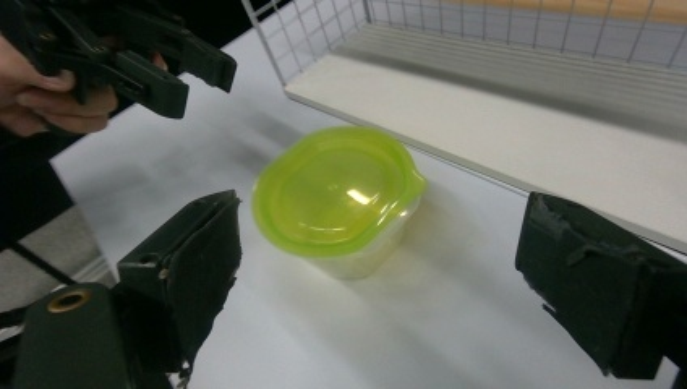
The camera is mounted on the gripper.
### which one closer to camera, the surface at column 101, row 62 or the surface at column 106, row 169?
the surface at column 101, row 62

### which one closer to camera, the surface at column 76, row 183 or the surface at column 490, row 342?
the surface at column 490, row 342

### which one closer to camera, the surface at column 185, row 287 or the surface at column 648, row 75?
the surface at column 185, row 287

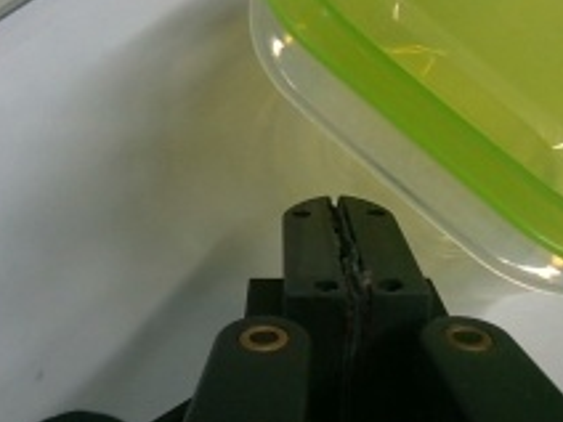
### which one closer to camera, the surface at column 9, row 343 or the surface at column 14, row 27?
the surface at column 9, row 343

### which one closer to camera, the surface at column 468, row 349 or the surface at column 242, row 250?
the surface at column 468, row 349

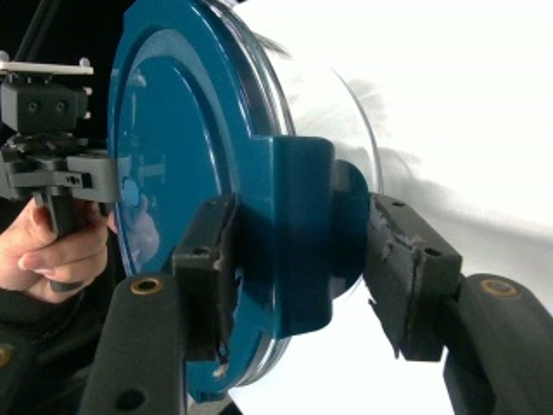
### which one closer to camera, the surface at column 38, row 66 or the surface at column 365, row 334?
the surface at column 38, row 66

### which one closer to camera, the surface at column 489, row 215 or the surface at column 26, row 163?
the surface at column 26, row 163

